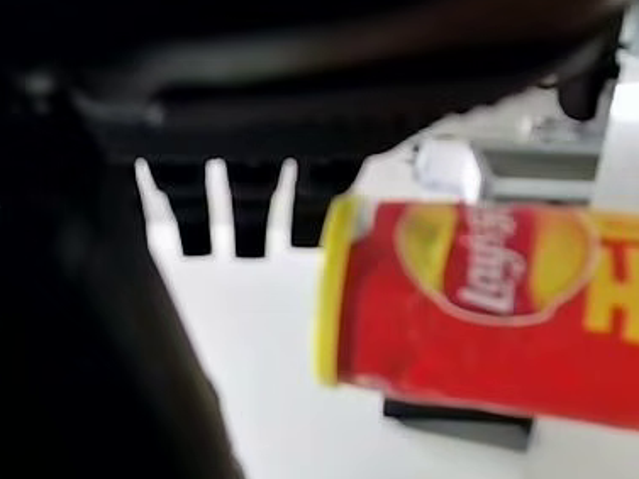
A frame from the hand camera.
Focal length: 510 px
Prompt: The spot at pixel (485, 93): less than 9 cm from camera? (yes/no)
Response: Yes

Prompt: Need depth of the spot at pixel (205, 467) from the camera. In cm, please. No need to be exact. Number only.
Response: 7

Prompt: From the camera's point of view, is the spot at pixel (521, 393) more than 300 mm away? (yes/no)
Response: No

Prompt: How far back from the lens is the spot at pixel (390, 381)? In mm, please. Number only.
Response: 153

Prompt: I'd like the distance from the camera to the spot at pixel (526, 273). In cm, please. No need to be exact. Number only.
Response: 15

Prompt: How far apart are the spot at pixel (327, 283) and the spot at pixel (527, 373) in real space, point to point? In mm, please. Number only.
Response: 59

